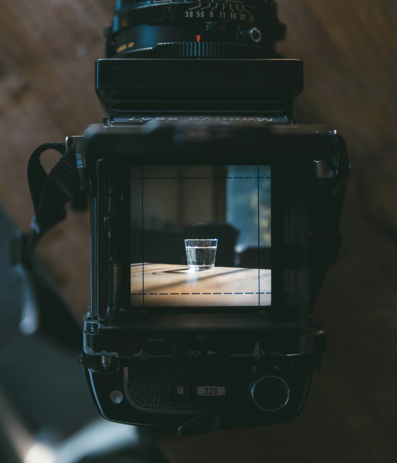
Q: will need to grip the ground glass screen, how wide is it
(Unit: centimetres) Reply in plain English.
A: Somewhere near 7.0 cm.
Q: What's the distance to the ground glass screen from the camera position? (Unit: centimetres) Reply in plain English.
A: That's 24.8 cm.
